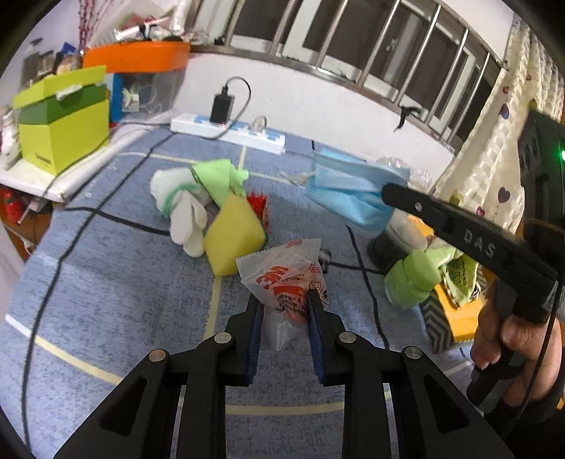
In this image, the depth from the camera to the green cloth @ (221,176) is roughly 27.3 centimetres.
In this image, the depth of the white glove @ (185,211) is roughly 19.8 centimetres.
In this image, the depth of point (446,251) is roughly 25.0 centimetres.
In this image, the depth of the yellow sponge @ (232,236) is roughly 17.0 centimetres.
